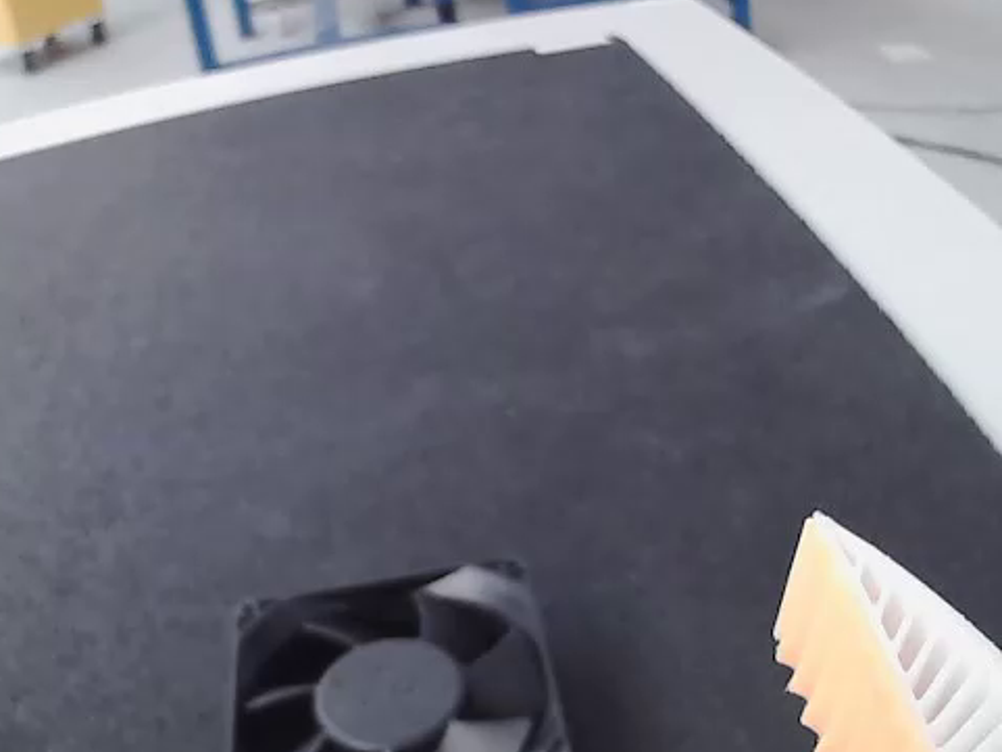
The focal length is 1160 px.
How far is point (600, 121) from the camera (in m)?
0.754
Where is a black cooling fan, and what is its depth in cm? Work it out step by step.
Pixel: (398, 713)
Endpoints: (232, 741), (554, 688)
Size in pixels = sqrt((554 - 232)^2 + (741 - 688)^2) = 326 px
Physical size ≈ 9.0 cm
Distance = focal length * physical size / size in pixels = 1160 * 9.0 / 326 = 32.0 cm
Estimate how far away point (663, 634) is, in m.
0.348
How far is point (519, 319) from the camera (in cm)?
54.0
